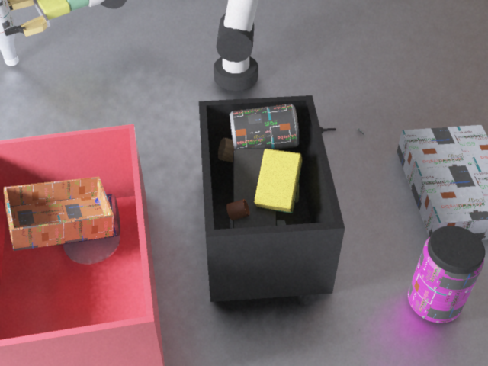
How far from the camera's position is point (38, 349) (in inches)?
31.06

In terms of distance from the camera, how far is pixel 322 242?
0.915 m

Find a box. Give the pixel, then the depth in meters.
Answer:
(448, 176), 1.116 meters

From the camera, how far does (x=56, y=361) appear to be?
0.817m

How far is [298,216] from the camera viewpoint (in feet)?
3.690

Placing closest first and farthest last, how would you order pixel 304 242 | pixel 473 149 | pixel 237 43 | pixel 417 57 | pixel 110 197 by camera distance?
pixel 304 242
pixel 110 197
pixel 473 149
pixel 237 43
pixel 417 57

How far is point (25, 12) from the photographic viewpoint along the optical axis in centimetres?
158.6

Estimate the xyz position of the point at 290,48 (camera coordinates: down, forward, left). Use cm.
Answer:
(-32.0, 148.2, -11.1)

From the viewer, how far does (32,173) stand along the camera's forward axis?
1.071m

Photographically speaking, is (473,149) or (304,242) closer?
(304,242)

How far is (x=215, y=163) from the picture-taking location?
118.4 centimetres

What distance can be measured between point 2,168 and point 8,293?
0.208 meters

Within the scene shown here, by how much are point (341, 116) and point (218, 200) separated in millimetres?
347

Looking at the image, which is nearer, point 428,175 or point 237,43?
point 428,175

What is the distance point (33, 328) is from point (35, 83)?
0.629 m

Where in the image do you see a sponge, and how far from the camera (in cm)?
(278,181), 98.0 cm

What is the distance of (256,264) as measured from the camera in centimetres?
94.1

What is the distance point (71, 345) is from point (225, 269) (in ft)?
0.835

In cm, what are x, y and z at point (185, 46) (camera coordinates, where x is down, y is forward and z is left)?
(-32.7, 148.8, 13.9)
